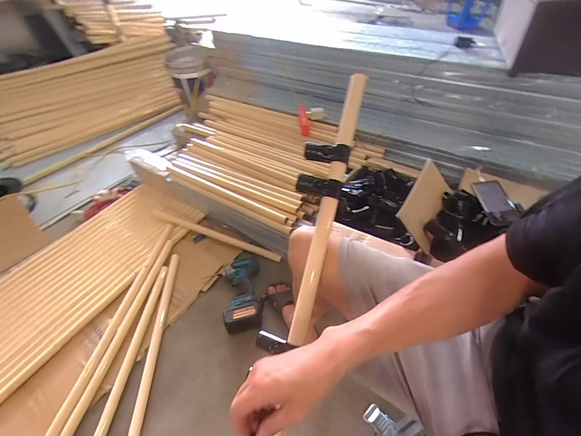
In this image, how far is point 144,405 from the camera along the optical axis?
802 millimetres

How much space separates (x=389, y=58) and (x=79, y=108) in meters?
1.768

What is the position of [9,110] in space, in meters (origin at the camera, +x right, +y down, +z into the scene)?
(-1.557, -0.598, 1.650)

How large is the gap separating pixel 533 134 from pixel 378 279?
3.448 ft

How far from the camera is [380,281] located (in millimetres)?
478

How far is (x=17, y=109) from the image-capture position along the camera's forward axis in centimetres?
166.0

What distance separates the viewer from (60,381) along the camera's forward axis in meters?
0.855

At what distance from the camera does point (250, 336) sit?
94.2 cm

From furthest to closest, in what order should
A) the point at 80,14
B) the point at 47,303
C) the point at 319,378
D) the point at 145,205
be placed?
the point at 80,14, the point at 145,205, the point at 47,303, the point at 319,378

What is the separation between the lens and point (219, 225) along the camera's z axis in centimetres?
124.9

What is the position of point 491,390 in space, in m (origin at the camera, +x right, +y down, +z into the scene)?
(0.241, 0.207, 0.356)

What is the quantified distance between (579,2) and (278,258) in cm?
120.2

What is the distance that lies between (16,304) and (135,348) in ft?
1.442

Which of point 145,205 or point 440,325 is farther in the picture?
point 145,205

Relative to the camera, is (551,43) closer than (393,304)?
No

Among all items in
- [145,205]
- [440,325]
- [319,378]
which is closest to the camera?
[319,378]

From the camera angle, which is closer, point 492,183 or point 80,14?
point 492,183

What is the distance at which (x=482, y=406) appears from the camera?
0.346m

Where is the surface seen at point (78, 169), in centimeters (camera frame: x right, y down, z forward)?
(-108.1, -24.6, 151.4)

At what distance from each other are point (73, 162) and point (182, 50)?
83.3 cm

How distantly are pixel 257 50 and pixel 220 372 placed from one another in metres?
1.426

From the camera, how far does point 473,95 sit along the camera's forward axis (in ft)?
3.814

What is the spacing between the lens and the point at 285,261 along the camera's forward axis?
108.2 cm
